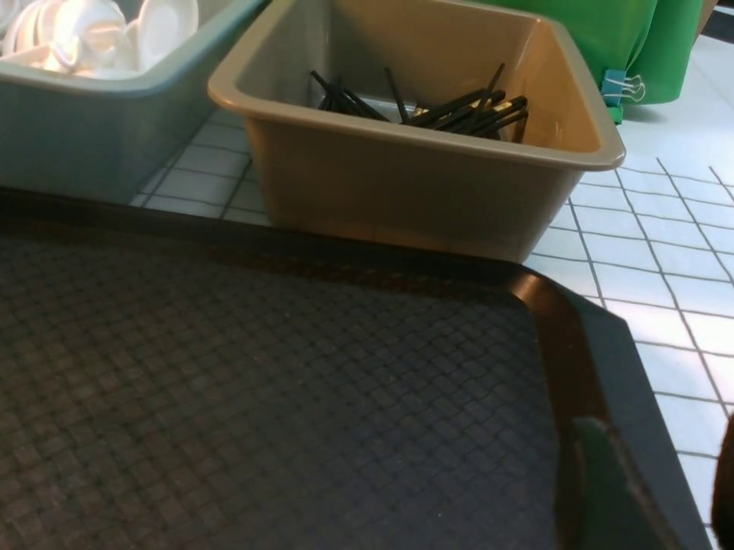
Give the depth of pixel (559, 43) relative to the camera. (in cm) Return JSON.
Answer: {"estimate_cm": 53.3}
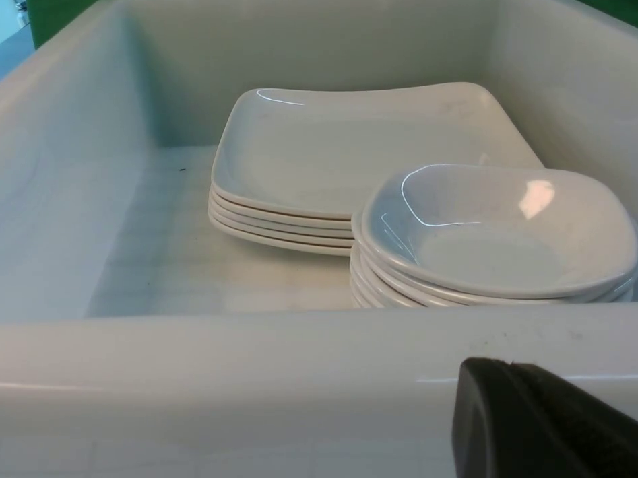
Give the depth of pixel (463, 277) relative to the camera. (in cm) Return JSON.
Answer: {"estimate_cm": 29.9}
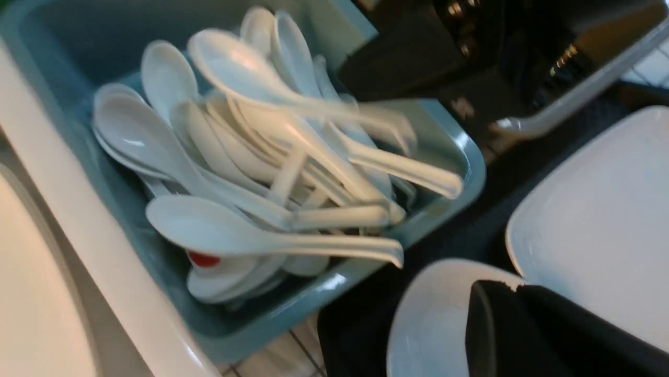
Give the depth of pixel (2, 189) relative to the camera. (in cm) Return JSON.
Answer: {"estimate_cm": 30.2}
